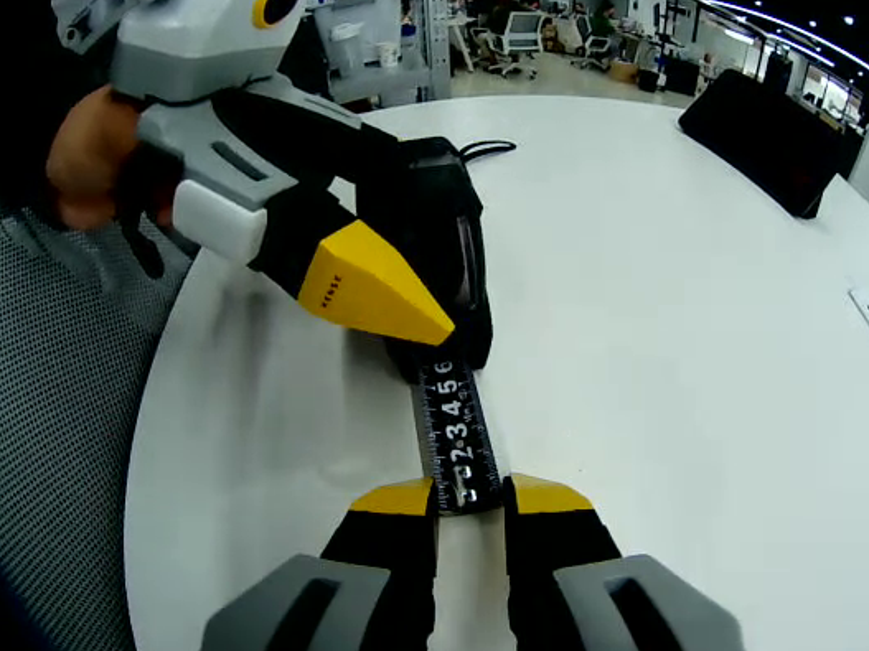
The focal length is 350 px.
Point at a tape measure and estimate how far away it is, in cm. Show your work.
Pixel: (455, 440)
Edge pixels: (423, 446), (487, 430)
Size in pixels = √((487 - 423)² + (446 - 430)²) = 66 px
Physical size ≈ 2.3 cm
Depth = focal length × physical size / size in pixels = 350 × 2.3 / 66 = 12.2 cm
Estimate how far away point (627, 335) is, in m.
0.163
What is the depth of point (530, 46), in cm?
268.1
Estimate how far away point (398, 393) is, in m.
0.150
